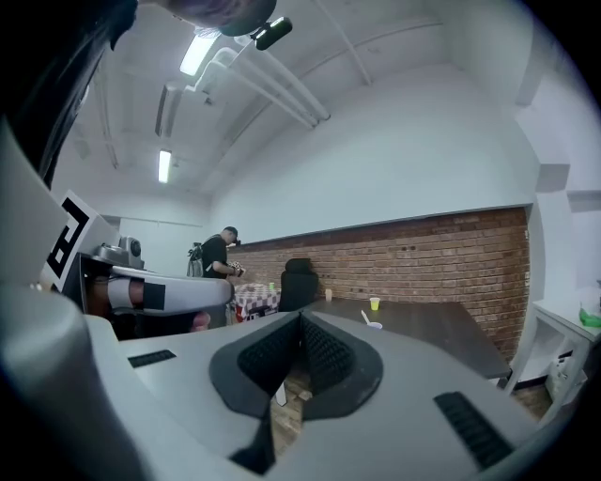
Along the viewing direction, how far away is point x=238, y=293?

approximately 1.45 metres

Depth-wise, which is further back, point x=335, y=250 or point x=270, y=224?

point x=270, y=224

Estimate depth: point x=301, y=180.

approximately 1.48 metres

